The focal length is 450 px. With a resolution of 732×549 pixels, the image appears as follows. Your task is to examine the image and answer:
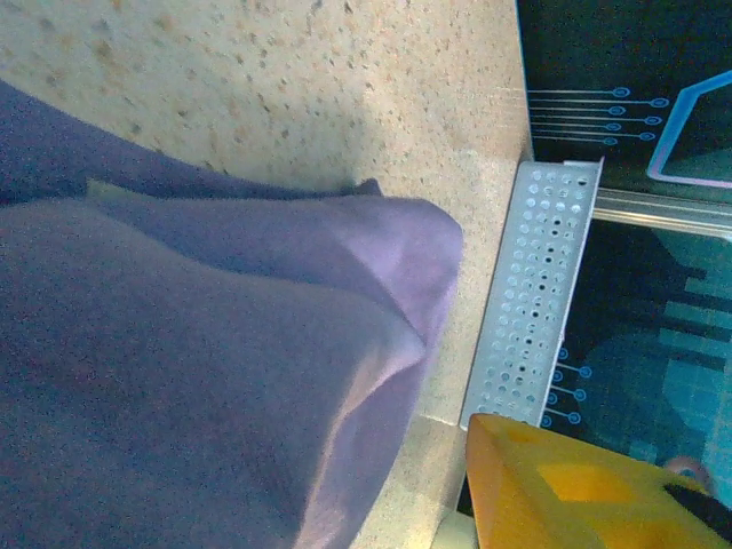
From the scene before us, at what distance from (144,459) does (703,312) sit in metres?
0.794

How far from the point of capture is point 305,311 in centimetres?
10.9

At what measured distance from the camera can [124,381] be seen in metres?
0.076

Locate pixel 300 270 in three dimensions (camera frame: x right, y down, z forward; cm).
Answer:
(-1.9, -0.1, 12.8)

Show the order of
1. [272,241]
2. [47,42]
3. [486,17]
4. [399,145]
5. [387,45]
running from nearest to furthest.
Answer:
[47,42]
[272,241]
[387,45]
[399,145]
[486,17]

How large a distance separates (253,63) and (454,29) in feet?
0.540

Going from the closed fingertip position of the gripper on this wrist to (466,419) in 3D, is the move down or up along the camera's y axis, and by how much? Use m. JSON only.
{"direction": "down", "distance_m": 0.131}

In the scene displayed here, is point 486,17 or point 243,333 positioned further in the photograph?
point 486,17

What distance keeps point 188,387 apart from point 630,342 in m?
0.750

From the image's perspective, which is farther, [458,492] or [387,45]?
[458,492]

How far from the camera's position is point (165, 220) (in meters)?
0.097

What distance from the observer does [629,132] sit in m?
0.539

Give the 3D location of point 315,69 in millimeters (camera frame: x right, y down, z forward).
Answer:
(-16, -66, 142)

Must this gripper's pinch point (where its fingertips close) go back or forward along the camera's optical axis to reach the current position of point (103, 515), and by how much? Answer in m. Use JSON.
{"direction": "back", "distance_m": 0.035}

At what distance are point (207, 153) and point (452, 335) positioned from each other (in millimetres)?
313

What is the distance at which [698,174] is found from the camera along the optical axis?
58.7 cm

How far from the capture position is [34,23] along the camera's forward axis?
0.242 feet

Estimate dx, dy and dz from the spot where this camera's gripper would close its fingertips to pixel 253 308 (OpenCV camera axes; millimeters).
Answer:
(-26, -27, 3)

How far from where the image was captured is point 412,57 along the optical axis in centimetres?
20.3

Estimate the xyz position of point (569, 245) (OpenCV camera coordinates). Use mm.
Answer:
(212, -30, 462)

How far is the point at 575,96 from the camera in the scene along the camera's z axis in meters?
0.500

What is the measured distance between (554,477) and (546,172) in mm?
463

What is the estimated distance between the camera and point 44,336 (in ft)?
0.231

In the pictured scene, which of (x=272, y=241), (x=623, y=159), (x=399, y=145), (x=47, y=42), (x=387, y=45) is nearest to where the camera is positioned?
(x=47, y=42)

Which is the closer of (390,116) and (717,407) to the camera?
(390,116)

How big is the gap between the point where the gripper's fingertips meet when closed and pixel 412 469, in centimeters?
30.5

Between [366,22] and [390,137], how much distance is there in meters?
0.050
